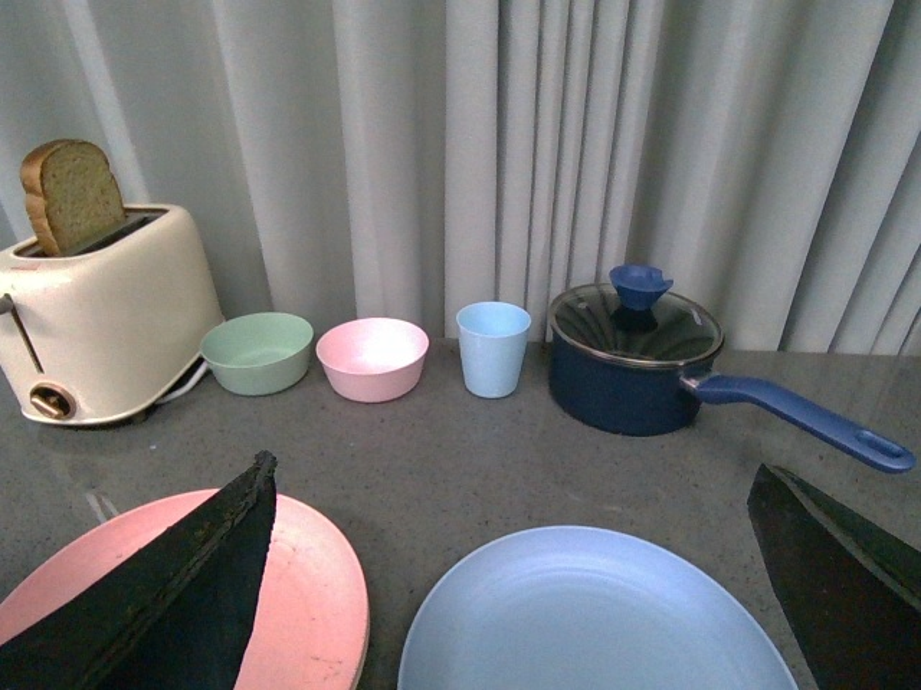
To point right at the pink plate at <311, 590>, the image-frame shift for the gripper is down.
Pointing the fingers straight at the light blue plate at <590, 620> calls for a shift of 7.7 centimetres to the right and 27.0 centimetres down.
The side-to-side move that centers the gripper on the pink plate at <311, 590> is 10.8 centimetres to the left.
For the fingertips to be even with the light blue plate at <590, 620>, the arm must advance 16.0 centimetres.
